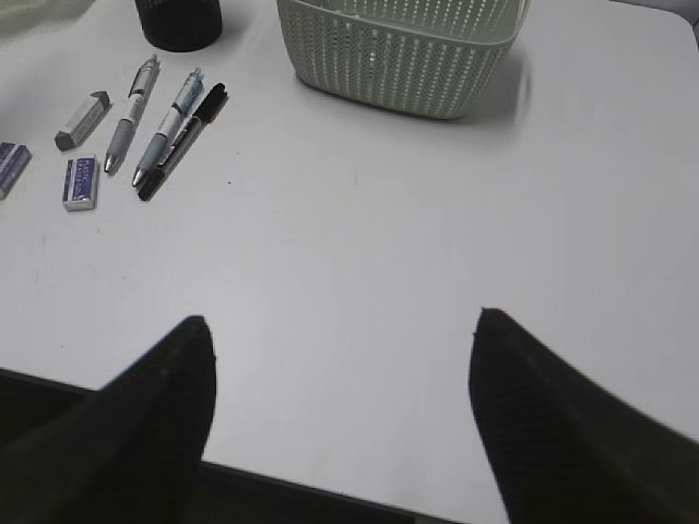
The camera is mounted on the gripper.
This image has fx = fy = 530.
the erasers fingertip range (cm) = 36
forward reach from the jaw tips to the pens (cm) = 36
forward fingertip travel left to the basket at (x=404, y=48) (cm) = 35
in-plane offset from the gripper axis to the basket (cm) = 5 right, 4 up
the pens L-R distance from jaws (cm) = 14 left
